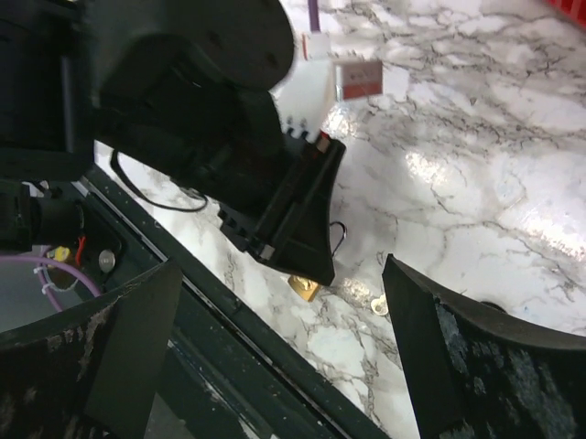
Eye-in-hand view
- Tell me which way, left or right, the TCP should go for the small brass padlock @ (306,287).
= right
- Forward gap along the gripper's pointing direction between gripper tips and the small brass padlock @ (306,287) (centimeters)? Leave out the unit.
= 7.7
